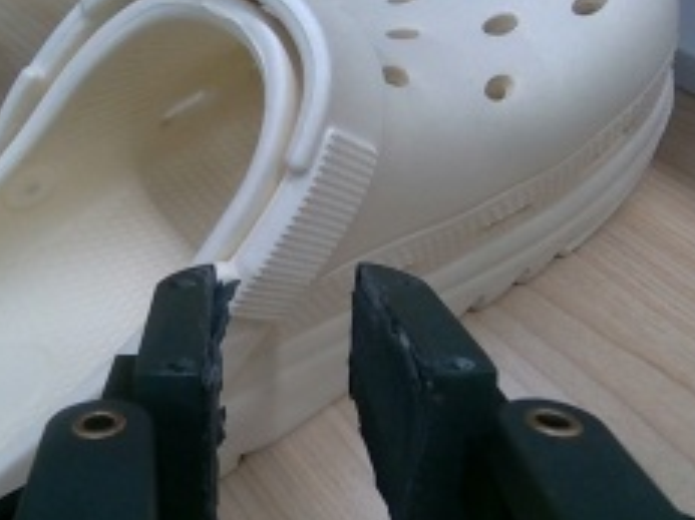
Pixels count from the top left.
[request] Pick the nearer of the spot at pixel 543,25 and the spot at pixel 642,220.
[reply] spot at pixel 543,25
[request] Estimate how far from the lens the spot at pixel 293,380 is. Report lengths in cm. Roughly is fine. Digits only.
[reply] 16
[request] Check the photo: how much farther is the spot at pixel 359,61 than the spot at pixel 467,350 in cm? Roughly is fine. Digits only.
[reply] 4
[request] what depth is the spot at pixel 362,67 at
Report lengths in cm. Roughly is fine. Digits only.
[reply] 12
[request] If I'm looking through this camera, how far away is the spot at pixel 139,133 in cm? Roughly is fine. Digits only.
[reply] 18
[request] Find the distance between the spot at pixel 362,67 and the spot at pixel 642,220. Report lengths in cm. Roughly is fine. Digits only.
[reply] 12
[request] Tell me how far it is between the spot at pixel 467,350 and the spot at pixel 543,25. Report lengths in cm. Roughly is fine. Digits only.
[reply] 11
